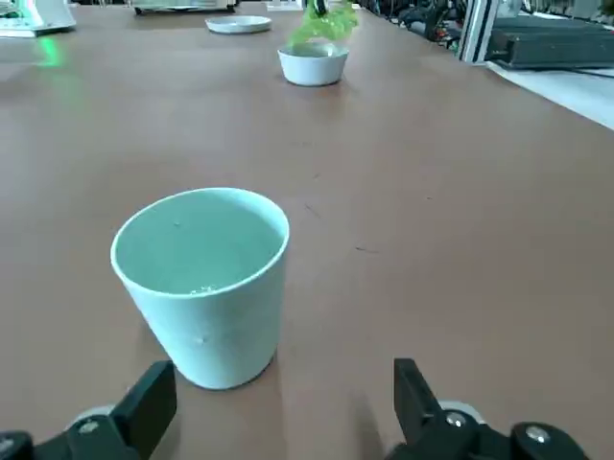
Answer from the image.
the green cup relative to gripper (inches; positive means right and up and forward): (-1.2, 1.3, -0.7)
